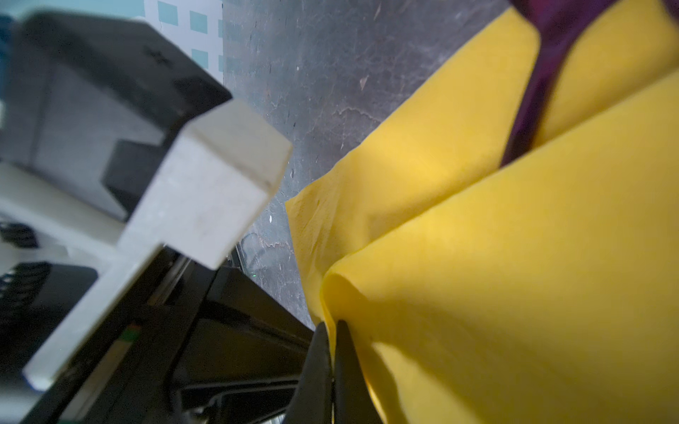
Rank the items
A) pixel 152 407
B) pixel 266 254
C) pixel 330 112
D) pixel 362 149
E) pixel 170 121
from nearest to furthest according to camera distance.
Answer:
pixel 170 121 < pixel 152 407 < pixel 362 149 < pixel 330 112 < pixel 266 254

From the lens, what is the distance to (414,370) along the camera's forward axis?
0.080 metres

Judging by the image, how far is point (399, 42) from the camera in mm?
86

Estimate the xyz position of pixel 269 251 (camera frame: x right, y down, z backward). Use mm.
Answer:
(-67, 48, -250)

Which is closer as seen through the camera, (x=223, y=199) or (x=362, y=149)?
(x=223, y=199)

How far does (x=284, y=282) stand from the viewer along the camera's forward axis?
21.3 cm

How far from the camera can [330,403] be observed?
0.205ft

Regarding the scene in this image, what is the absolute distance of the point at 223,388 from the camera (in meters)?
0.083

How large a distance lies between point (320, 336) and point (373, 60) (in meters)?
0.102

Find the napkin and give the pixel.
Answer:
(515, 257)

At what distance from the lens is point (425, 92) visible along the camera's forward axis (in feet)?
0.245

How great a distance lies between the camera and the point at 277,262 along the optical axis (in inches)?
8.97

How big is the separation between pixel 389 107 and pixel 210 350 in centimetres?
10.5

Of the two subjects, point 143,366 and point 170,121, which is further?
point 143,366

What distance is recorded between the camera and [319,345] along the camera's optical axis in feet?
0.256

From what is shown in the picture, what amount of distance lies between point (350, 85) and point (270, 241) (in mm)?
175

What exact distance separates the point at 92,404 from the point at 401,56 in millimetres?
136

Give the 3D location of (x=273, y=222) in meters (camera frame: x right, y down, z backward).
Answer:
(-0.059, 0.018, -0.231)
